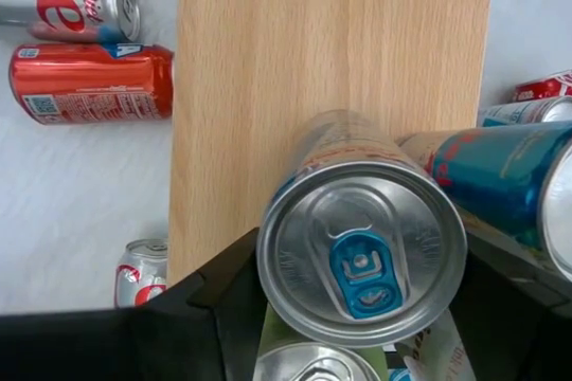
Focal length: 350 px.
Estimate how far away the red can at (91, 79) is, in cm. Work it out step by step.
True span ≈ 6.0 cm
Edge pixels: (91, 44), (91, 122)
Span in the image = 122 − 44 = 78 px
Distance = focal length × true span / span in the image = 350 × 6.0 / 78 = 26.9 cm
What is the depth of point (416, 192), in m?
0.08
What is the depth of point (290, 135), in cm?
21.5
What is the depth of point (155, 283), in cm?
28.8
